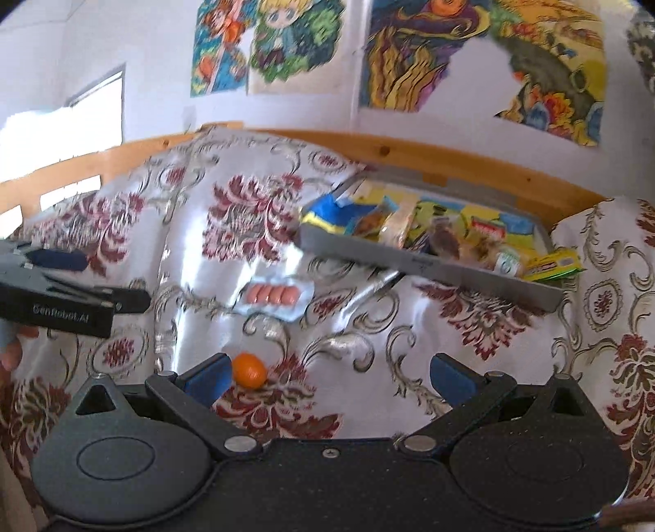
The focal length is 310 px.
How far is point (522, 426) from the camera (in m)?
0.06
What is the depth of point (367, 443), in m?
0.06
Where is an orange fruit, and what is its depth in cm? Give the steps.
Location: (249, 372)
Opposite edges: (236, 356), (261, 386)
Span in pixels = sqrt((261 - 236)^2 + (386 - 356)^2) = 39 px
Physical span ≈ 3.8 cm
Distance = focal length * physical span / span in pixels = 310 * 3.8 / 39 = 30.2 cm
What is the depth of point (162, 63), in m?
0.74
